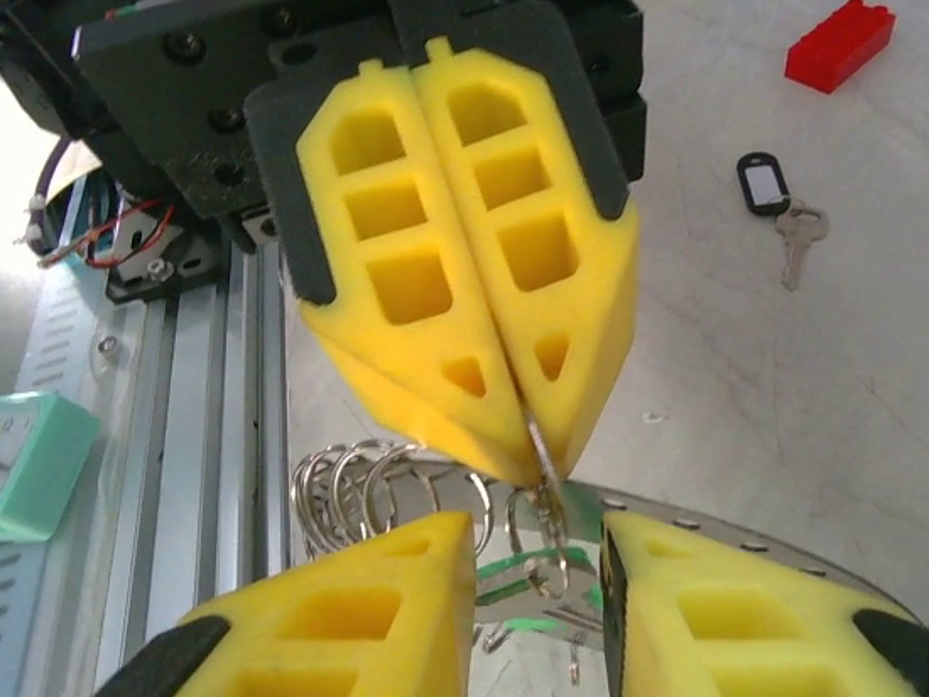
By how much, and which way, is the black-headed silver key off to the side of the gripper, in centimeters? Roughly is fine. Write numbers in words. right by fourteen centimetres
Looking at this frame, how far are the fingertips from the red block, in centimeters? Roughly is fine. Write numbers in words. thirty-eight centimetres
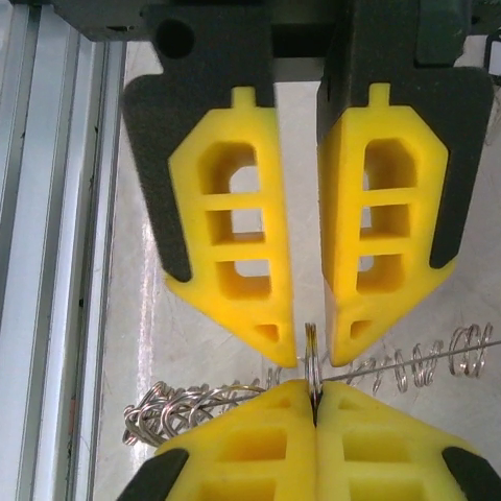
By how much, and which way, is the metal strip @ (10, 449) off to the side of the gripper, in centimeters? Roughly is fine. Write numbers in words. left by seventeen centimetres
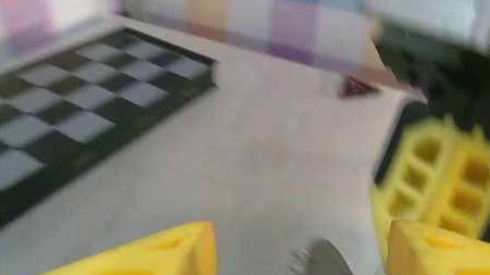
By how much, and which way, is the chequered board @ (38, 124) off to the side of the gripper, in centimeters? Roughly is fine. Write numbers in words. left by twenty-seven centimetres
